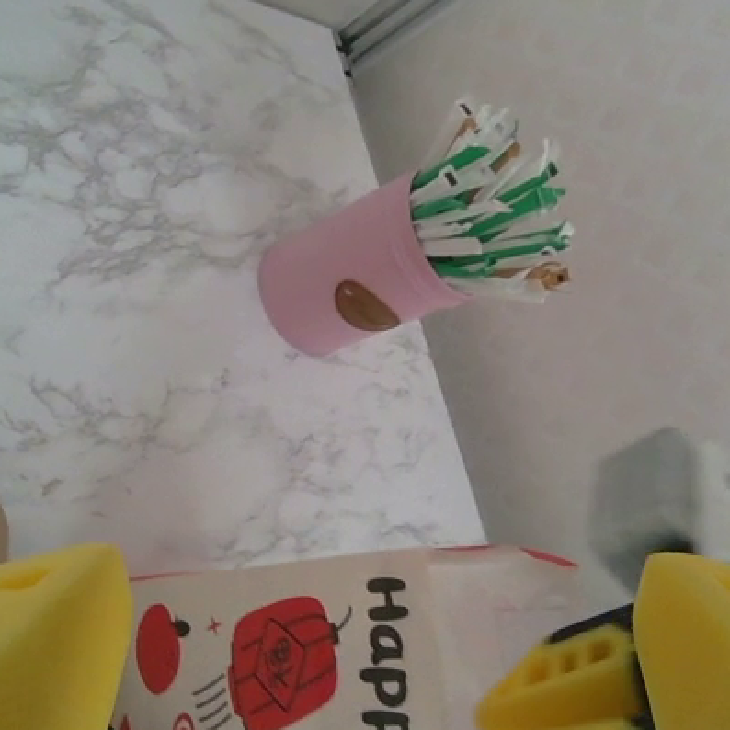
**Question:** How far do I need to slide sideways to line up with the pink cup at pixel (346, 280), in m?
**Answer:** left by 0.032 m

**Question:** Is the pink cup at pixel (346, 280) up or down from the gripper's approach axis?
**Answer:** down

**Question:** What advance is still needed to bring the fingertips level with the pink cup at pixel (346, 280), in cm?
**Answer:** 42.0 cm

